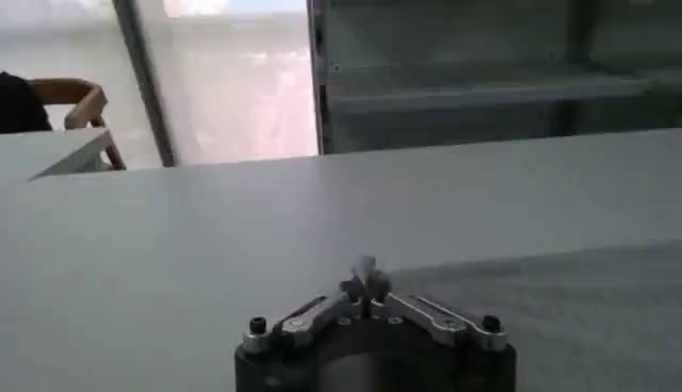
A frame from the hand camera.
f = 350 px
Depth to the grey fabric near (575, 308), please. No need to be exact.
20 centimeters
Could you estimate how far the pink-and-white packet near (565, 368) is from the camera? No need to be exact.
I don't see the pink-and-white packet anywhere in the frame.
